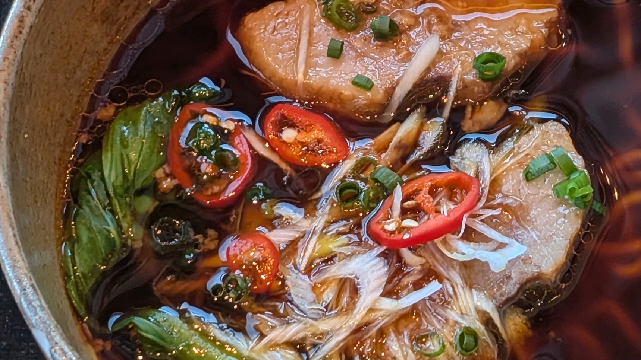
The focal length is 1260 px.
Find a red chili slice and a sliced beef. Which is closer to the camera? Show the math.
Red chili slice: at (425, 210), depth ~ 26.5 cm
Sliced beef: at (422, 5), depth ~ 29.6 cm
Depths: 26.5 < 29.6
Answer: red chili slice
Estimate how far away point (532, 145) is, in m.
0.274
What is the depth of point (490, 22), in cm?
29.3
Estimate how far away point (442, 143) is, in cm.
27.6
